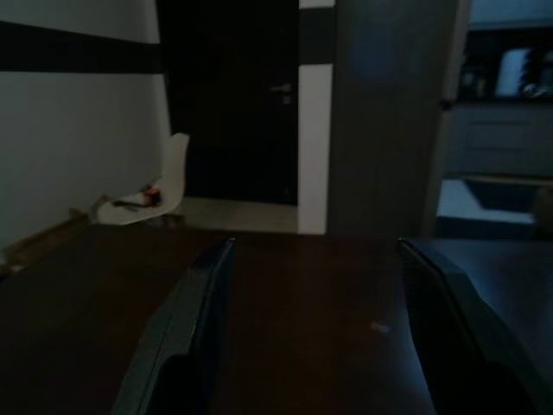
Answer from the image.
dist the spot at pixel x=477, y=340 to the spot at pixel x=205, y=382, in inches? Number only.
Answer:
2.2
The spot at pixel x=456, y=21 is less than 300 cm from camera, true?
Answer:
yes
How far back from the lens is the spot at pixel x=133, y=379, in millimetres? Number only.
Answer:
67
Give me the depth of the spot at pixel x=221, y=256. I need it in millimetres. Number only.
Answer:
94
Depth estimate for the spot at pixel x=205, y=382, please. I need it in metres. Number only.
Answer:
0.073
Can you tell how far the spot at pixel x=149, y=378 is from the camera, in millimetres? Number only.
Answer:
65
